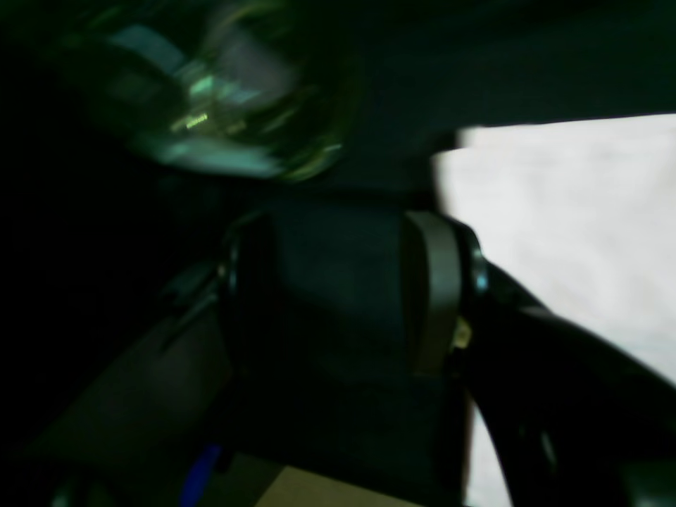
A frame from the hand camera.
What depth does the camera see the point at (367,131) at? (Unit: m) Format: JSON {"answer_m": 0.210}
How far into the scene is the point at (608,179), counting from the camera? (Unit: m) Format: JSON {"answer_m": 0.170}
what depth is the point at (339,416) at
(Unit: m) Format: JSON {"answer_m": 0.240}
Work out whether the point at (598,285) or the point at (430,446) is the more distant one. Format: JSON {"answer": "point at (430,446)"}
